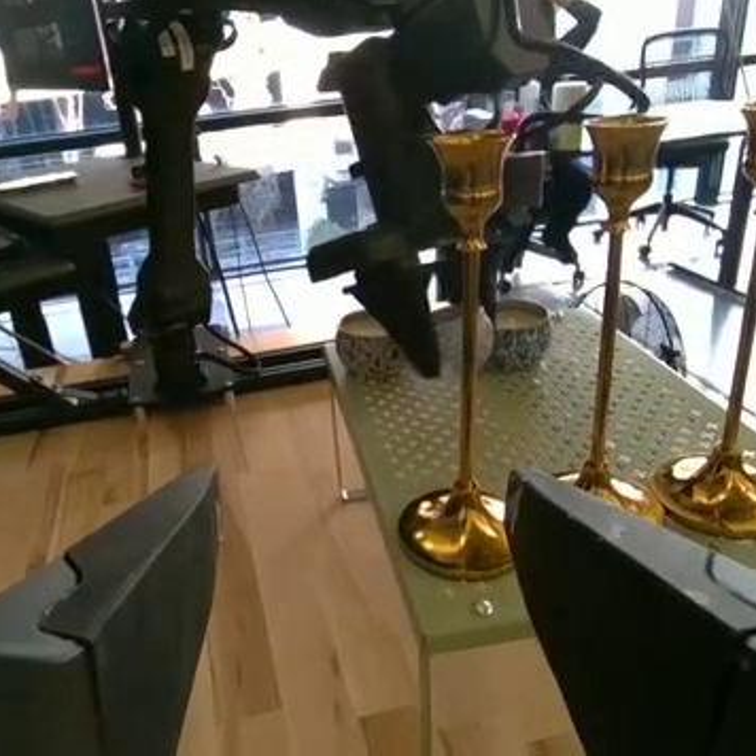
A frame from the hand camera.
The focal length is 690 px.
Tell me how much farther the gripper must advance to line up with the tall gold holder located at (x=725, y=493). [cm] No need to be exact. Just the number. 20
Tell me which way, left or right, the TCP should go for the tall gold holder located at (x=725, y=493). right
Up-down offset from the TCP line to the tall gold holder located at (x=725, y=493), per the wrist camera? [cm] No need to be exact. down 12
